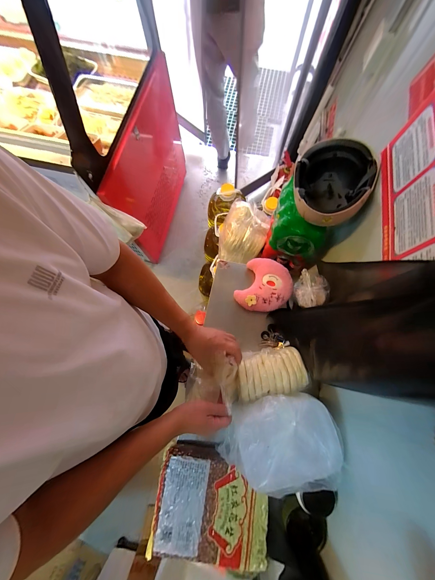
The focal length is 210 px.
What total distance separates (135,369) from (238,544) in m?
0.542

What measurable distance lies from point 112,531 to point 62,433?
1.635m

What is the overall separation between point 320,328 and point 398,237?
10.07 inches

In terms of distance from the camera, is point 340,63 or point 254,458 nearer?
point 254,458

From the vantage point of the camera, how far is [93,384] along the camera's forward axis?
0.275 metres

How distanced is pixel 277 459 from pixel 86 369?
43.7cm

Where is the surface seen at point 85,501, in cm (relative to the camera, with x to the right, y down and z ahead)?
(-20.7, 33.7, 33.1)

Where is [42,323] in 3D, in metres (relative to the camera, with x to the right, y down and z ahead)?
(-0.177, 0.034, 0.216)

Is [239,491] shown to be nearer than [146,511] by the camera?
Yes

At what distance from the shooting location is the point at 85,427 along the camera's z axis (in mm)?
263

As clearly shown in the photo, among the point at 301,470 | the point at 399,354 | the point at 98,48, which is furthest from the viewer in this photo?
the point at 98,48

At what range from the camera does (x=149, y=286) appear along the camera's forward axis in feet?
1.420

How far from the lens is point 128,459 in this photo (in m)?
0.382

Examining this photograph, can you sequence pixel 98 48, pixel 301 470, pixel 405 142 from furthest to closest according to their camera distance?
1. pixel 98 48
2. pixel 405 142
3. pixel 301 470

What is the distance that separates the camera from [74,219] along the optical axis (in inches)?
11.58

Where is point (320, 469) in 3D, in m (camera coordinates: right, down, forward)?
(0.221, 0.381, 0.428)

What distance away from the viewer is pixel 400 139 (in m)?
0.505

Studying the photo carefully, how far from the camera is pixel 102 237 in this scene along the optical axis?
354 mm

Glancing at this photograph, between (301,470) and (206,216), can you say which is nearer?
(301,470)

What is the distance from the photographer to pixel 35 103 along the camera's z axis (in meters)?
1.109

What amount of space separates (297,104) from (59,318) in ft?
6.753

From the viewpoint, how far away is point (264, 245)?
967 millimetres

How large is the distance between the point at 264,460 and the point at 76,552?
176.2cm
